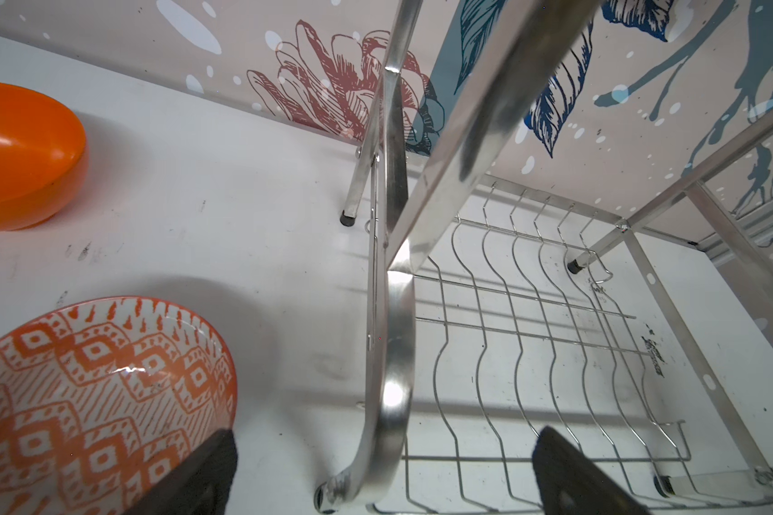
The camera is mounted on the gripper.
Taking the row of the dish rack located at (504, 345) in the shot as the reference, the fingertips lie below it.
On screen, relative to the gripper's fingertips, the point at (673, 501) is lower.
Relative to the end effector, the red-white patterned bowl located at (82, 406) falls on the left.
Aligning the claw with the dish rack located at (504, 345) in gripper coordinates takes 124 millimetres right and 116 millimetres down.
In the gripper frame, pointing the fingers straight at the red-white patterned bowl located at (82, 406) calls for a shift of 169 millimetres left and 57 millimetres down.
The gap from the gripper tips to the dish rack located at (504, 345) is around 246 millimetres.
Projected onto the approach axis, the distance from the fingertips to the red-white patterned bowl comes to 63 millimetres.
